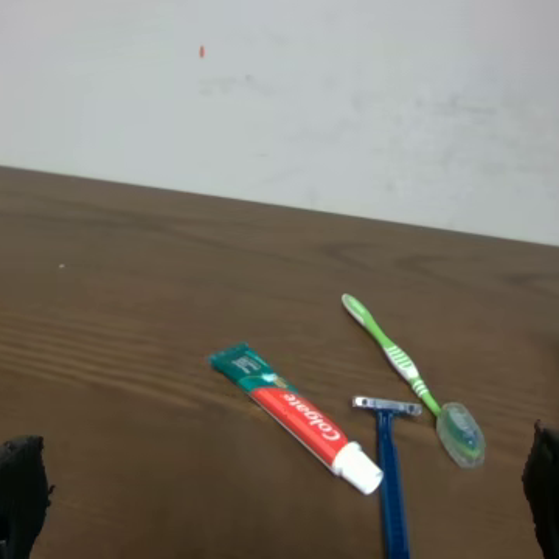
Which way, and how far, should the hand shift sideways to be centered on the green toothbrush @ (461, 435)? [inches] Reply in plain English.
The lateral shift required before the jaws line up with the green toothbrush @ (461, 435) is 4.5 inches right.

Is the toothpaste tube @ (236, 362) left or right of the gripper, and by how much? [inches] Reply in plain English.
The left-right offset of the toothpaste tube @ (236, 362) with respect to the end effector is 1.1 inches left.

Along the approach direction, how far must the gripper still advance to reach the toothpaste tube @ (236, 362)? [inches] Reply in plain English.
Projected onto the approach axis, the distance from the fingertips to the toothpaste tube @ (236, 362) comes to 8.7 inches.

Robot self-check: advance 3 inches in gripper direction; still short of the green toothbrush @ (461, 435)?
yes

